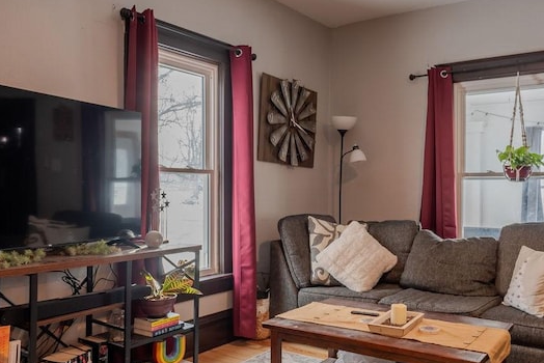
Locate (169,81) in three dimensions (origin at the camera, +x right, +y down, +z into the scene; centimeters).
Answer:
(-71, -69, 353)

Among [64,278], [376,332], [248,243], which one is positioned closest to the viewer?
[376,332]

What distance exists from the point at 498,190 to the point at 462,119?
2.23 ft

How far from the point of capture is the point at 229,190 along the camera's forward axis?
3.85 meters

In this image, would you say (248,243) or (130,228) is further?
(248,243)

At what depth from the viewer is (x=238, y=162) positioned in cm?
378

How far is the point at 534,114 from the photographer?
4090 millimetres

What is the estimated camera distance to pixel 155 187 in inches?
122

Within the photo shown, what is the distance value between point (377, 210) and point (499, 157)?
1.26 meters

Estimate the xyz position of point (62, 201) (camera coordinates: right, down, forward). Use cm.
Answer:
(-102, 10, 250)

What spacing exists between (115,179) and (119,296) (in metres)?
0.62

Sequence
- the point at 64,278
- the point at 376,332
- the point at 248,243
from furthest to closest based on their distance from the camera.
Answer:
the point at 248,243 > the point at 64,278 > the point at 376,332

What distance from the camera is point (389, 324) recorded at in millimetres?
2348

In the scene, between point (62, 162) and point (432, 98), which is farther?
point (432, 98)

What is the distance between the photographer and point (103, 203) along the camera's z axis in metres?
2.72

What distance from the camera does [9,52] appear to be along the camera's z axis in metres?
2.52

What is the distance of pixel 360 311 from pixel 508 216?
2.16 metres

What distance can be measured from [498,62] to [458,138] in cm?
70

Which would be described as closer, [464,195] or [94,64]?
[94,64]

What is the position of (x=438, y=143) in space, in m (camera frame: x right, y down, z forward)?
(1.42, -0.32, 4.30)

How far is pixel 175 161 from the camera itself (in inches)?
141

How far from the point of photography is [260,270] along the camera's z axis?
4.17m

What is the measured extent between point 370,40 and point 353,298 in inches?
100
